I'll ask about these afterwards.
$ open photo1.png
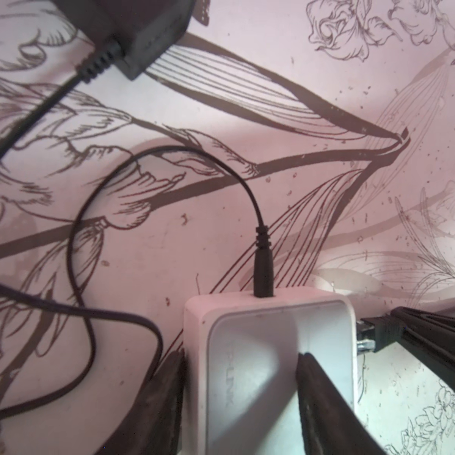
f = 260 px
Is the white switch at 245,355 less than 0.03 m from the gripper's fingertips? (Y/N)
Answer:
Y.
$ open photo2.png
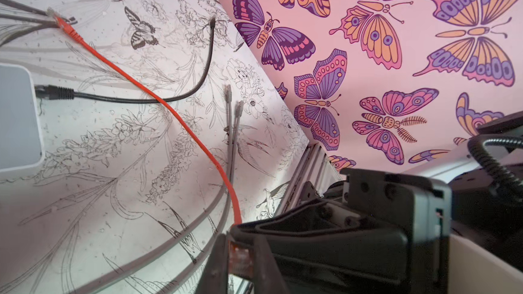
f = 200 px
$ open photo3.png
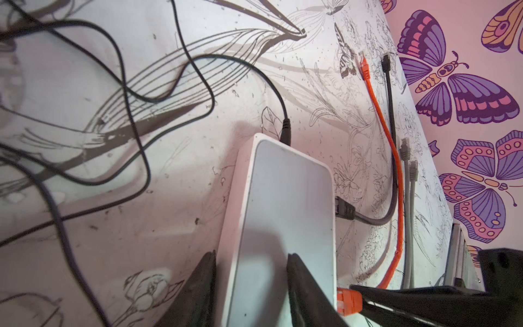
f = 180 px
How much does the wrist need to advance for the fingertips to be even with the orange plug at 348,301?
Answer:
Approximately 0.005 m.
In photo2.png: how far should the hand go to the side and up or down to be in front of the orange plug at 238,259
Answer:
Right by 0.000 m, down by 0.006 m.
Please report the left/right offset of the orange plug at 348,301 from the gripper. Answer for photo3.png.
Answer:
Right by 0.063 m.
